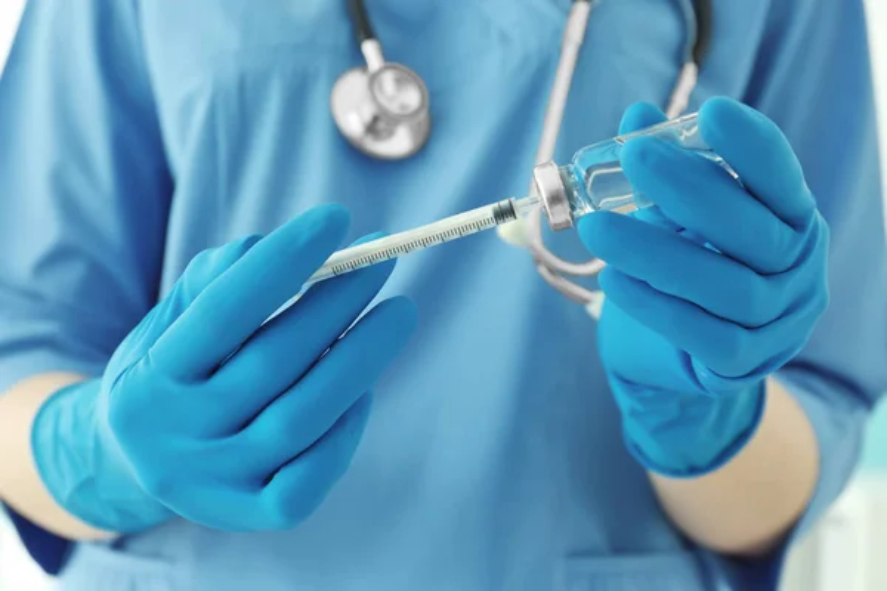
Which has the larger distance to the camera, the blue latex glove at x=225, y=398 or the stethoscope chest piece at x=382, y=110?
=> the stethoscope chest piece
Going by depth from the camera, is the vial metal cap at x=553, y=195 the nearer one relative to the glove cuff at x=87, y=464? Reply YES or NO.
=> YES
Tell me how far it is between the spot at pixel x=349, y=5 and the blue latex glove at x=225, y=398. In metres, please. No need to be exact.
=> 0.20 metres
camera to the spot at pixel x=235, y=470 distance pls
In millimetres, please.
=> 513 millimetres
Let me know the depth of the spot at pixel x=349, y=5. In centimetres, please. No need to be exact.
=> 61 centimetres
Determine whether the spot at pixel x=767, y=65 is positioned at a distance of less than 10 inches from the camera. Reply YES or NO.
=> NO
